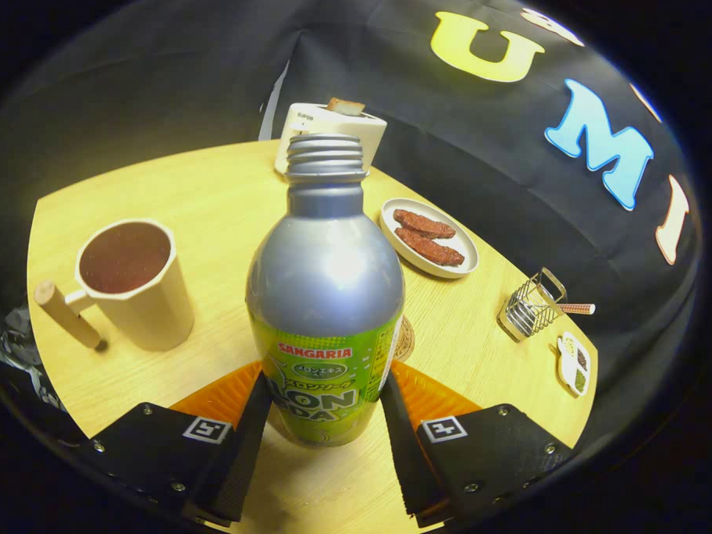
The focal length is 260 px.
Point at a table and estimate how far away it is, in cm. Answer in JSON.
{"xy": [211, 198], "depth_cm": 40.2}
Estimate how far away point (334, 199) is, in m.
0.082
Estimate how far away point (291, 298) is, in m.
0.079
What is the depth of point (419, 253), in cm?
35.1
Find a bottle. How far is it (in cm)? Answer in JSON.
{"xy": [325, 284], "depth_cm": 7.8}
